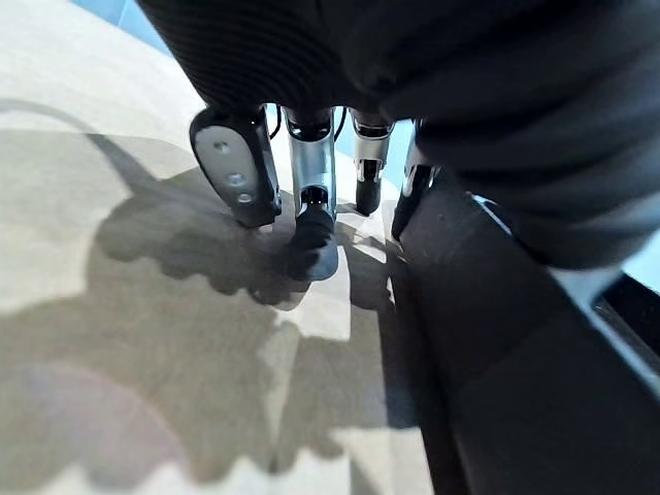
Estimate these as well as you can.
The surface at (400, 255) appears at a camera distance of 18.4 cm.
Depth-wise, of the surface at (353, 425) and the surface at (43, 120), the nearer is the surface at (353, 425).
The surface at (353, 425) and the surface at (156, 224) are 8.4 cm apart.
The direct distance between the surface at (254, 337) and the surface at (400, 255) works out to 11.7 cm.
